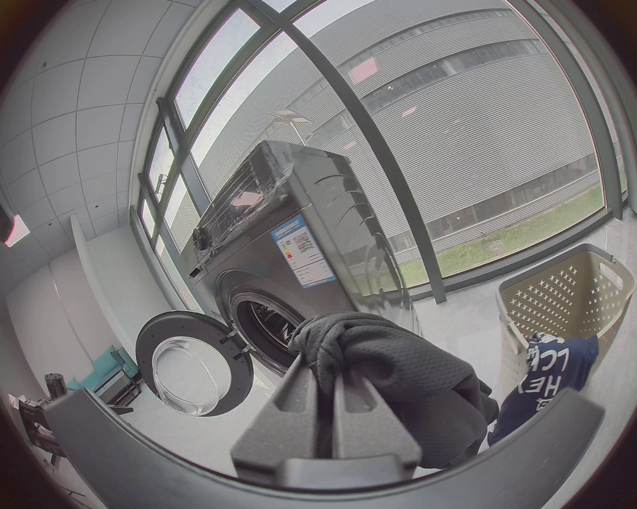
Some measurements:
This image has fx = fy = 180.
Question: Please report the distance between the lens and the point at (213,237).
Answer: Around 0.358 m.

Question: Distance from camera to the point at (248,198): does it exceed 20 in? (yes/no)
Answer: no

